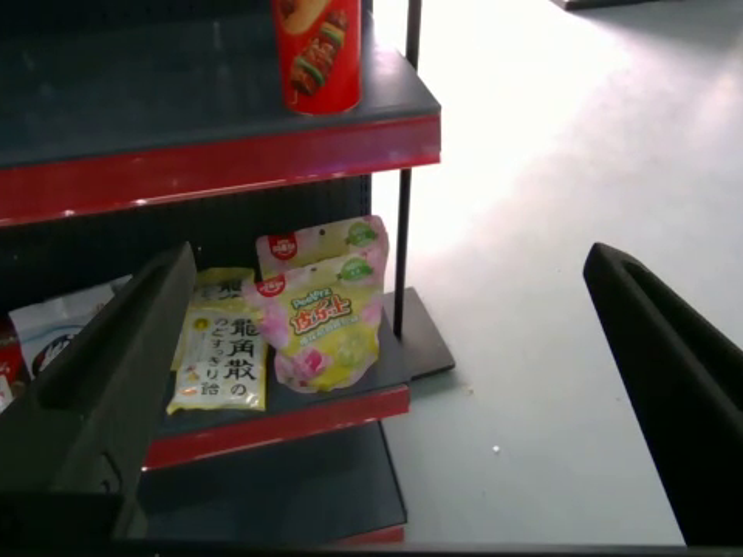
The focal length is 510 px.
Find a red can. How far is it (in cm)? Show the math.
Position in the image: (330, 41)
Edge pixels: (279, 57), (359, 57)
Apparent span = 359 − 279 = 80 px
Real span ≈ 6.2 cm
Depth = focal length × real span ÷ apparent span = 510 × 6.2 ÷ 80 = 39.5 cm
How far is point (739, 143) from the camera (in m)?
2.12
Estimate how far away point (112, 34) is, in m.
0.57
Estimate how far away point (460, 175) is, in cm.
190.9
